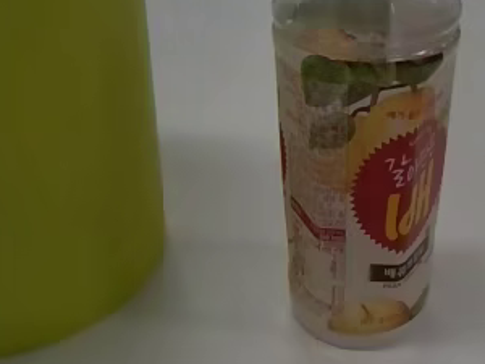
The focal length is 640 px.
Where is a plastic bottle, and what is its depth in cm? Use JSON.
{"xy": [367, 26], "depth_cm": 20.0}
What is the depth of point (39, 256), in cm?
26.4
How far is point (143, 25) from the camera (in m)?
0.27
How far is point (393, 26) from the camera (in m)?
0.20
